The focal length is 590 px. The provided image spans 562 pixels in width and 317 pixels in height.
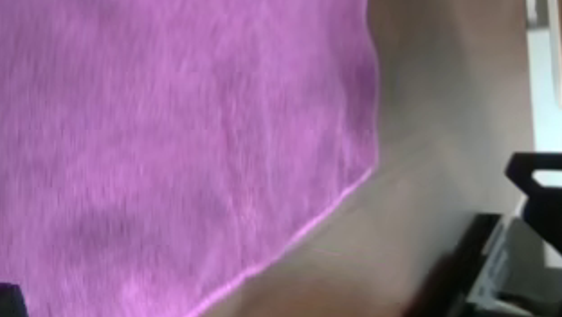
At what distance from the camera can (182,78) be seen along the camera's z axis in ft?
0.69

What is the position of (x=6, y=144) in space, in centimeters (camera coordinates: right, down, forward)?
(-7.2, -0.4, 15.4)

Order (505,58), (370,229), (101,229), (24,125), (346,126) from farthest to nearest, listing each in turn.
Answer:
(505,58) → (370,229) → (346,126) → (101,229) → (24,125)

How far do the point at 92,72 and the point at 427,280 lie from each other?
34.7 centimetres

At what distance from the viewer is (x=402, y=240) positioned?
0.41 metres

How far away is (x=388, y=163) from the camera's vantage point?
0.39 meters

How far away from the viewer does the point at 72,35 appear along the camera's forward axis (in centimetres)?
17.1

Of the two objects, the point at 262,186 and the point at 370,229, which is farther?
the point at 370,229

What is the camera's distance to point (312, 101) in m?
0.29

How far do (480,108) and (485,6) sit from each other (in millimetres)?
123

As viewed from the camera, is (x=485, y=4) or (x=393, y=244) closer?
(x=393, y=244)

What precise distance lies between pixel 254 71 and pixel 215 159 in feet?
0.14

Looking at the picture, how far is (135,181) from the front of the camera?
7.59 inches

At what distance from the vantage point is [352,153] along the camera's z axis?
32.9 cm

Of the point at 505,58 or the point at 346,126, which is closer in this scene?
the point at 346,126

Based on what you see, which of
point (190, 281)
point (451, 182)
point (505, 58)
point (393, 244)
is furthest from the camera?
point (505, 58)

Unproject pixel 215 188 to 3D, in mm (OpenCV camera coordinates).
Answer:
(-25, 11, 226)

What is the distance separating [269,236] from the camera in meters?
0.26

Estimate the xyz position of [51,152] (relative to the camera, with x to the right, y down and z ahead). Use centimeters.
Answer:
(-6.5, -0.2, 16.6)

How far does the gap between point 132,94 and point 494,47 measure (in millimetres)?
571

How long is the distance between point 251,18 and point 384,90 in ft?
0.52

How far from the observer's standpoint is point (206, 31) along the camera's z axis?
219 mm

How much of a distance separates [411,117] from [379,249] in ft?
0.35
